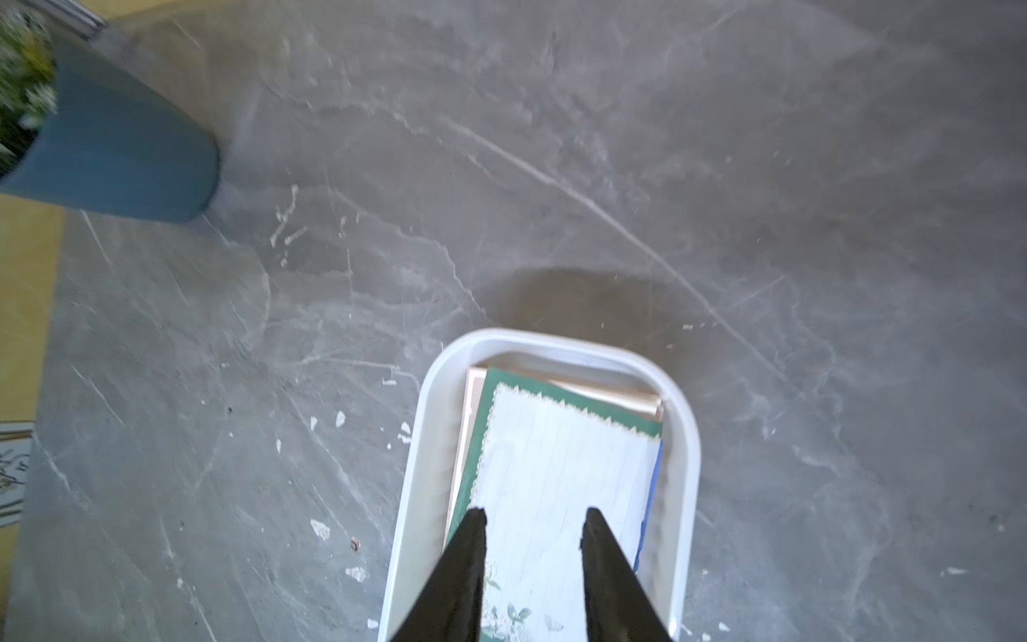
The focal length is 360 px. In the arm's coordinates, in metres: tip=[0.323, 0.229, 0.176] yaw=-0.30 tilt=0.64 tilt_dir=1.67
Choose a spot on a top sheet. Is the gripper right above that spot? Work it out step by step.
Top sheet: pixel (562, 472)
Spot straight below the gripper: (583, 442)
Error right in the image ≈ -0.012 m
Error up in the image ≈ -0.016 m
Image right, in the arm's axes = (cos(yaw), sin(yaw)) = (cos(-0.30), sin(-0.30)) = (0.955, -0.296)
Image up, in the arm's axes = (-sin(yaw), cos(yaw)) = (0.296, 0.955)
Move = error right × image right + error up × image up = -0.012 × (0.955, -0.296) + (-0.016) × (0.296, 0.955) = (-0.016, -0.012) m
New position = tip + move = (0.323, 0.229) + (-0.016, -0.012) = (0.307, 0.217) m
Length of the move = √((-0.016)² + (-0.012)²) = 0.02000 m
Lined up (within 0.02 m)? 0.02000 ≥ 0.02, so no
